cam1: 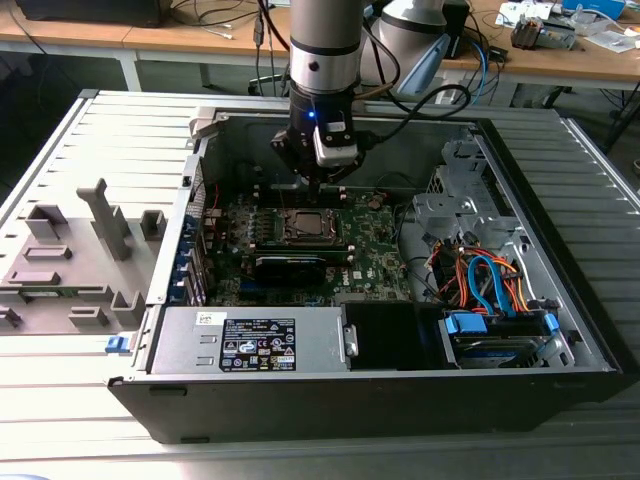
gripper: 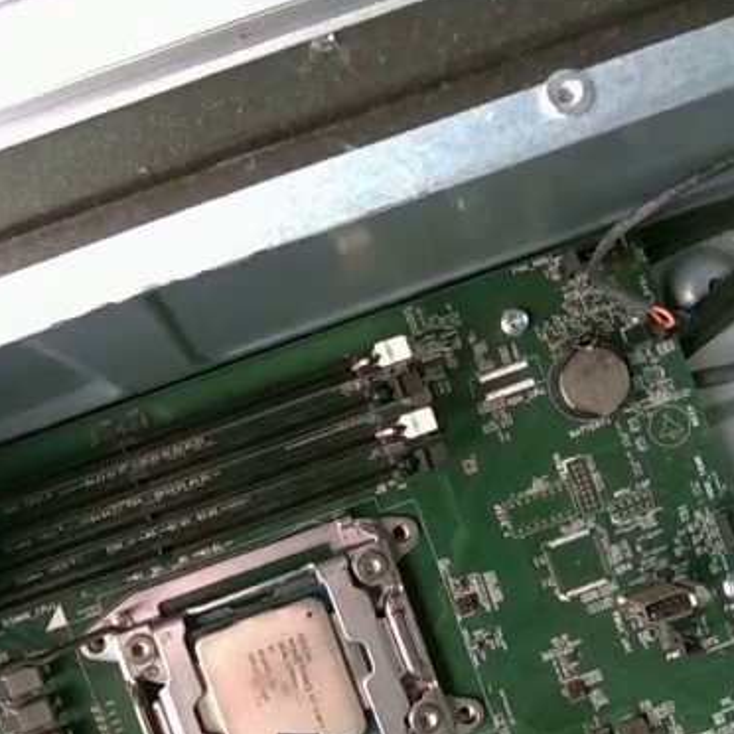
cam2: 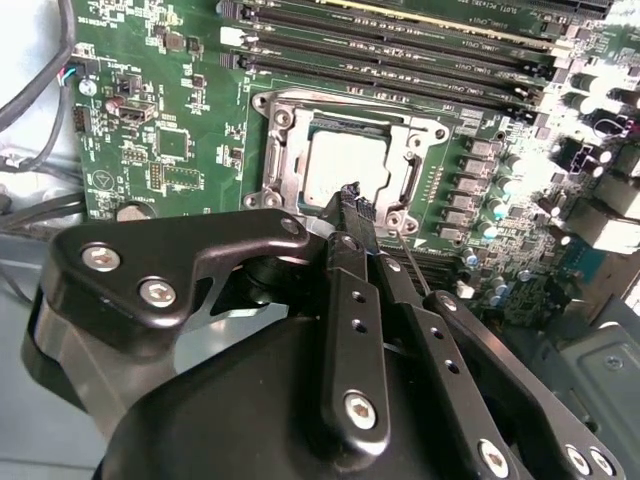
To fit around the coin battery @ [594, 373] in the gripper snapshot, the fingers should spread 2 cm.
